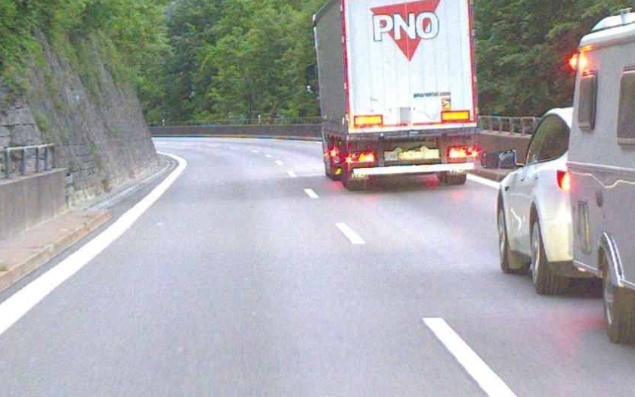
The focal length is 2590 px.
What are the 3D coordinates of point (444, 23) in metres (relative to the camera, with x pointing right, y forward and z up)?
(2.39, 48.92, 3.29)

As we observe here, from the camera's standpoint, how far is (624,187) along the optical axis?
1752 cm

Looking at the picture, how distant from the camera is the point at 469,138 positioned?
162 feet

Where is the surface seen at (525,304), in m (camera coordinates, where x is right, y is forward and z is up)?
(1.67, 20.83, -0.84)

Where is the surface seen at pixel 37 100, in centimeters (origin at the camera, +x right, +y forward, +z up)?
(-529, 4878, 184)

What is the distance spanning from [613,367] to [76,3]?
42920 millimetres

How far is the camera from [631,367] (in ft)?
52.4

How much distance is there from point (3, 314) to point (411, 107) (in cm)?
2888

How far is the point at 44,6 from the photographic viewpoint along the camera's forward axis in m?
50.3

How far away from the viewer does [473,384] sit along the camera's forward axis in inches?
589

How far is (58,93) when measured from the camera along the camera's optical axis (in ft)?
166

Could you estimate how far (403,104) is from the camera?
48.9 metres

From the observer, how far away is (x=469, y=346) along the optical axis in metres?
17.4

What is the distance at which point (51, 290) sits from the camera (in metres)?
23.7
